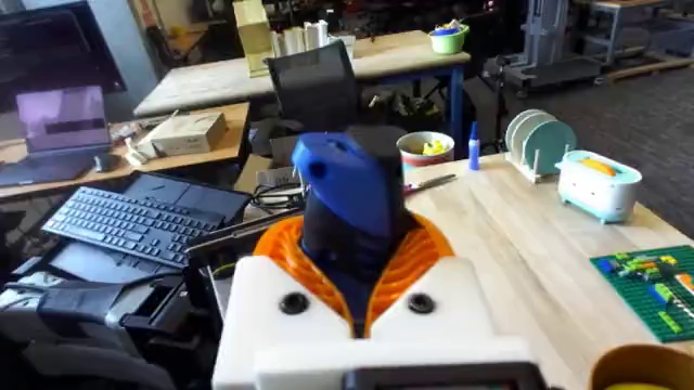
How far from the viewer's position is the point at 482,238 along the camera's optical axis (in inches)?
29.65

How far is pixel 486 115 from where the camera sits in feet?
11.095

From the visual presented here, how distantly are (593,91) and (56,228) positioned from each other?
404.9cm

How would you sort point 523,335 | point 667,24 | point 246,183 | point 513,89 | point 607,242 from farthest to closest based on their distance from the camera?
point 667,24 → point 513,89 → point 246,183 → point 607,242 → point 523,335

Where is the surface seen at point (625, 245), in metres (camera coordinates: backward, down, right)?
(-0.703, 0.100, 0.487)

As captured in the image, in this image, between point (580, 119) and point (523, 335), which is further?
point (580, 119)

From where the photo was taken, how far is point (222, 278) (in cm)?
30.5

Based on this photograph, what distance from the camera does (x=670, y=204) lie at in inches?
82.54

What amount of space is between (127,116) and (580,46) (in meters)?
4.678

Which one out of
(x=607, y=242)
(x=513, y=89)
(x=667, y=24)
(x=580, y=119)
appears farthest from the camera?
(x=667, y=24)

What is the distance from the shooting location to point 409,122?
9.955 ft

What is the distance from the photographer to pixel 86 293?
1.389 feet

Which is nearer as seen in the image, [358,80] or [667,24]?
[358,80]

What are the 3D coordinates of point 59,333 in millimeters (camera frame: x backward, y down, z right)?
(-437, 159, -322)

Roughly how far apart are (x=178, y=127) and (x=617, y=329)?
1611 millimetres

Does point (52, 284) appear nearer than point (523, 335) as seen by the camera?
Yes

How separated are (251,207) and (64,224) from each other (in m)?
0.458

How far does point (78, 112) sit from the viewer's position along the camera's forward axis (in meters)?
1.752

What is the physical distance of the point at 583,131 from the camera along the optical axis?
2.926m

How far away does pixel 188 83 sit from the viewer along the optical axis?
8.830ft

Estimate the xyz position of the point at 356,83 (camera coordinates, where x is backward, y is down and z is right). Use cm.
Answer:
(-223.8, -59.6, 2.8)

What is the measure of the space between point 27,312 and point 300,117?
1855 mm

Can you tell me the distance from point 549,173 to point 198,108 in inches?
79.06
